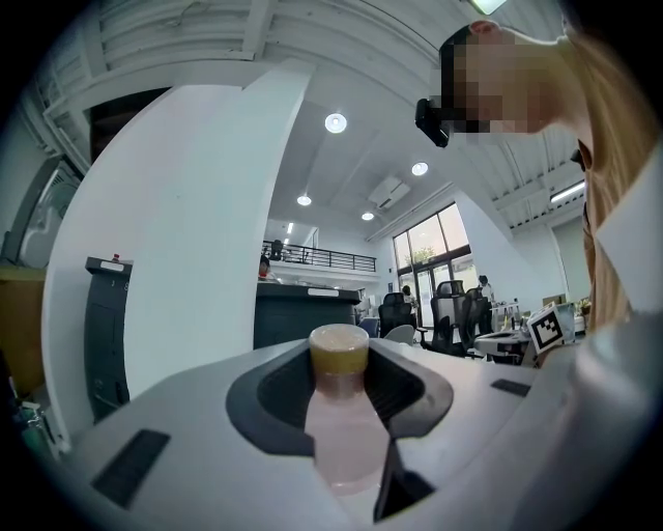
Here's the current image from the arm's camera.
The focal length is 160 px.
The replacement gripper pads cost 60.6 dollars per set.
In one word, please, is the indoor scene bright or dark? Bright
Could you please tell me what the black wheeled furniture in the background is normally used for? Sitting on
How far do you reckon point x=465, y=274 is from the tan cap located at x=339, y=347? about 5.54 m
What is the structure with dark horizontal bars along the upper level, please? A railing
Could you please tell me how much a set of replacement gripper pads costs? 60.6 dollars
